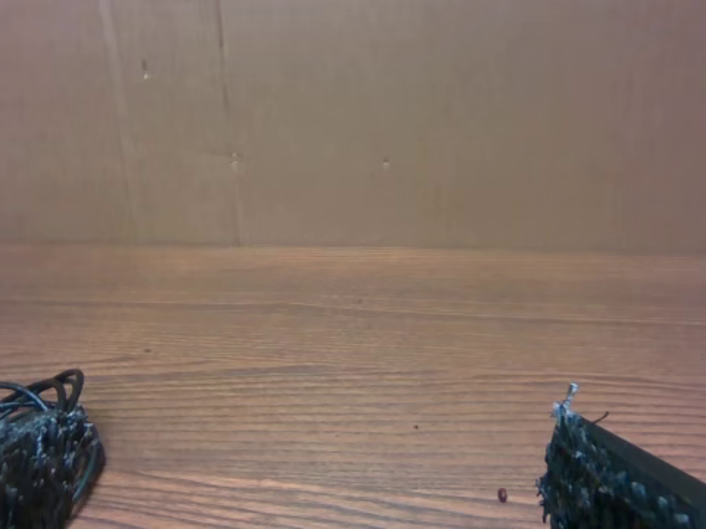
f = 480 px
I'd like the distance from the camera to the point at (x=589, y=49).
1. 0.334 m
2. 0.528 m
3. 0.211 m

2

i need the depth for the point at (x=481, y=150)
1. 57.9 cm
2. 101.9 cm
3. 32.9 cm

1

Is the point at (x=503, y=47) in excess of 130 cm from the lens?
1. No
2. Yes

1

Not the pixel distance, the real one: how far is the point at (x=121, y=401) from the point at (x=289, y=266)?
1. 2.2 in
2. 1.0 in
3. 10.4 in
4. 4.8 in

3

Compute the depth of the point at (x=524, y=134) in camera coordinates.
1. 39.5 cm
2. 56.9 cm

2

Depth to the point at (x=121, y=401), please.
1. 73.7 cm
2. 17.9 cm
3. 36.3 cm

3

